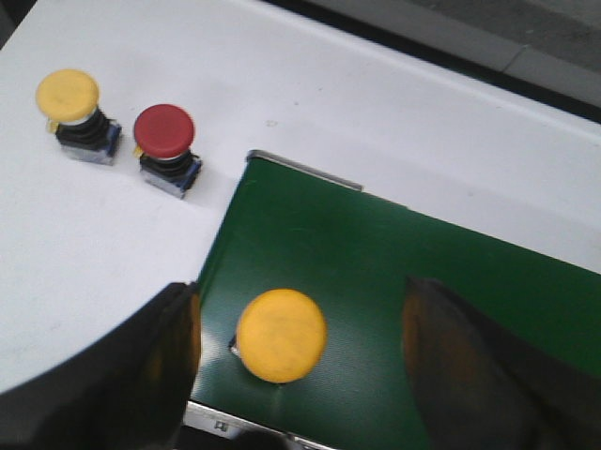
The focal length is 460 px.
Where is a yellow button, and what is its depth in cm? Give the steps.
Pixel: (283, 328)
Opposite edges: (260, 377), (302, 293)
Size in pixels = sqrt((302 - 260)**2 + (377 - 293)**2) = 94 px
True size ~ 4.1 cm
Depth = focal length * true size / size in pixels = 460 * 4.1 / 94 = 20.1 cm
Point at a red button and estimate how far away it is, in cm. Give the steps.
Pixel: (163, 128)
Opposite edges: (134, 131), (193, 131)
Size in pixels = 193 - 134 = 59 px
True size ~ 3.7 cm
Depth = focal length * true size / size in pixels = 460 * 3.7 / 59 = 28.8 cm
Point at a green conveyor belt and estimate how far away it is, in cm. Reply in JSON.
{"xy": [305, 233], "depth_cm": 28.9}
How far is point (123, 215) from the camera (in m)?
0.35
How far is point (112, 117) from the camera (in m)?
0.38
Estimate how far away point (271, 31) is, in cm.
42.3
